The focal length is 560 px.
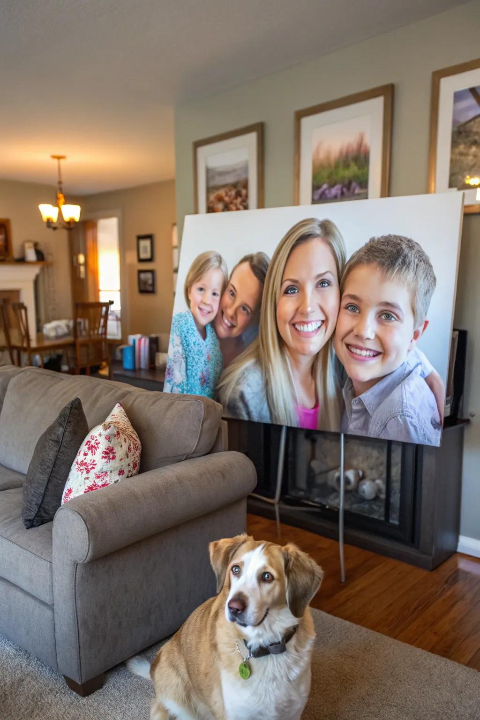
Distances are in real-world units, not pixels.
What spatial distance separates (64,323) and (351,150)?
455 cm

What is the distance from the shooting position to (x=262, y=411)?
2908mm

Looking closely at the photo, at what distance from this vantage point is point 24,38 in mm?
2879

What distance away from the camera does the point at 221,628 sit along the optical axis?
4.77 ft

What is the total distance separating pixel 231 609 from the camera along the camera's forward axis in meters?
1.27

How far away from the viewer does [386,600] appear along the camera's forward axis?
2.43 meters

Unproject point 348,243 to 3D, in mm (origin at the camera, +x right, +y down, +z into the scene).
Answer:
(500, -535, 2598)

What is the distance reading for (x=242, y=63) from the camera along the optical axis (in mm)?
3205

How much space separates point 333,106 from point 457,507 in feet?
7.19

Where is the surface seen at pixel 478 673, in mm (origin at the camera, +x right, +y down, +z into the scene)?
(825, 1084, 1947)

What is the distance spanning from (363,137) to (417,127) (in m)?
0.29

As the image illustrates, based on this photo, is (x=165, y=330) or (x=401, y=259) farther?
(x=165, y=330)

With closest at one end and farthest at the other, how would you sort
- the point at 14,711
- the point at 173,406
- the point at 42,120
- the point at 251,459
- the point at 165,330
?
the point at 14,711 → the point at 173,406 → the point at 251,459 → the point at 42,120 → the point at 165,330

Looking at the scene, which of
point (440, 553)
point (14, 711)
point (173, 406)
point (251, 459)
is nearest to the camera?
point (14, 711)

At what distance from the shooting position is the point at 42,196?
732 centimetres

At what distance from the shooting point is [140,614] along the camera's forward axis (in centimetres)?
193

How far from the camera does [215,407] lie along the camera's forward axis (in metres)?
2.27

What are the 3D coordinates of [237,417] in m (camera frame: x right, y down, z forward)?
(-0.01, 0.30, 2.99)

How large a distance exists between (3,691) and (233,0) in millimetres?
2835

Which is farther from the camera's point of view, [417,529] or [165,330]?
[165,330]

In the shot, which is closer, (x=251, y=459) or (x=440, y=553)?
(x=440, y=553)

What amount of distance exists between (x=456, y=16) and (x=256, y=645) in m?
2.72

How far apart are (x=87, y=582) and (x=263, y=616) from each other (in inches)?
27.7
